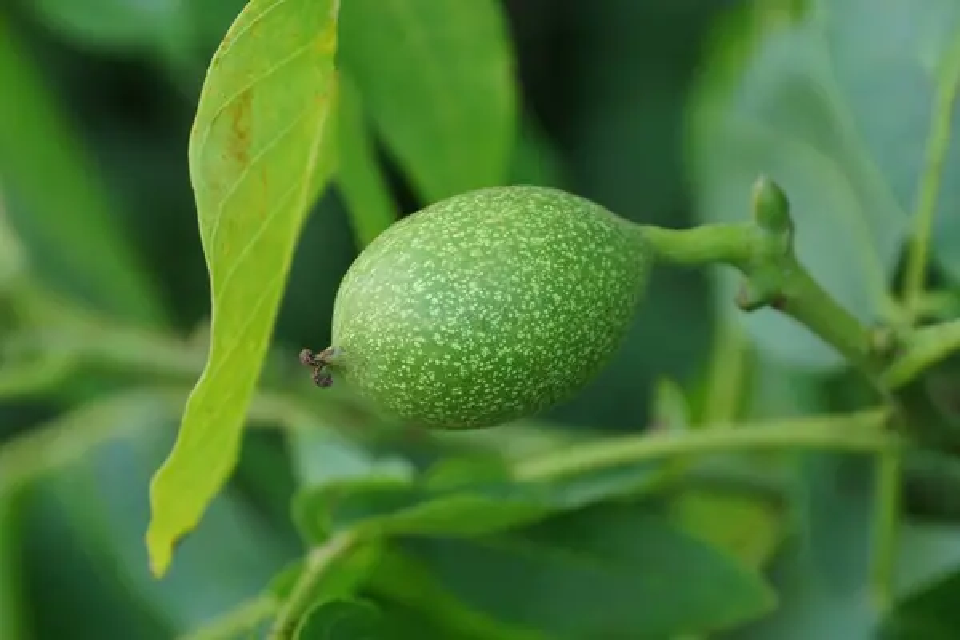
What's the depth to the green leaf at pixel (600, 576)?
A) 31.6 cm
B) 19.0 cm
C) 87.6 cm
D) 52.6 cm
A

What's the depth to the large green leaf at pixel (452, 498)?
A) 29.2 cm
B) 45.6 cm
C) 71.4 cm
A

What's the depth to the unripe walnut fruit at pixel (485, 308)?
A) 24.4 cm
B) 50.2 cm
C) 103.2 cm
A

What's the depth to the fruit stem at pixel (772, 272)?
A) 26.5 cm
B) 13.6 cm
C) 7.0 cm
A

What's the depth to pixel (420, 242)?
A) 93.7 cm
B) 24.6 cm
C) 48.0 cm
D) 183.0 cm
B

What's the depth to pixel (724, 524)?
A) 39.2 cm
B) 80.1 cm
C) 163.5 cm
A

